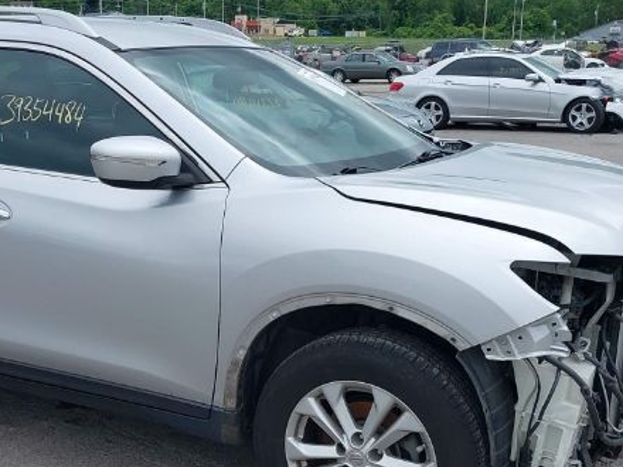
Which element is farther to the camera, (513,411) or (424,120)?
(424,120)

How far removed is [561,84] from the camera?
20.1 meters

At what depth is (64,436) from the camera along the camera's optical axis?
4573 mm

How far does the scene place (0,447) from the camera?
14.6 ft

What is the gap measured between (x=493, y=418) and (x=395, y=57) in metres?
48.2

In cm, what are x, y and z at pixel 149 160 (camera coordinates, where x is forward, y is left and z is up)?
(347, 56, 25)

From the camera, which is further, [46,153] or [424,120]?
[424,120]

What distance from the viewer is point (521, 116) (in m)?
20.3

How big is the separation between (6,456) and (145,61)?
183 cm

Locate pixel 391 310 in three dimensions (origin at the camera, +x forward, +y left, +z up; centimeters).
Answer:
(325, -25, -25)

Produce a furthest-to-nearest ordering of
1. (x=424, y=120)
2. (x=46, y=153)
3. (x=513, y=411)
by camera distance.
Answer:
(x=424, y=120)
(x=46, y=153)
(x=513, y=411)

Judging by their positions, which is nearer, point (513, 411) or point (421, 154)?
point (513, 411)

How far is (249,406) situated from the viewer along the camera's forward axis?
3.68 m

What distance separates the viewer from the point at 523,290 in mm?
3107

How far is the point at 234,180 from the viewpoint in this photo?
3596 millimetres

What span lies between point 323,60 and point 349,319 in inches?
1733

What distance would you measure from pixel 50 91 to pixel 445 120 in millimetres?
17478

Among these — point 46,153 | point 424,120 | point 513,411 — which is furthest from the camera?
point 424,120

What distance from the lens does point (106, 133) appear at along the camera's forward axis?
3.87 m

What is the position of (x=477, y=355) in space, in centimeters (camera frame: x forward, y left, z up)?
(321, -52, -38)

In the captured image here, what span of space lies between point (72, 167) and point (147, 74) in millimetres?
462

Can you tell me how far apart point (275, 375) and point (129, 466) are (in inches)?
45.2

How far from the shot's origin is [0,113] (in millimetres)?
4122
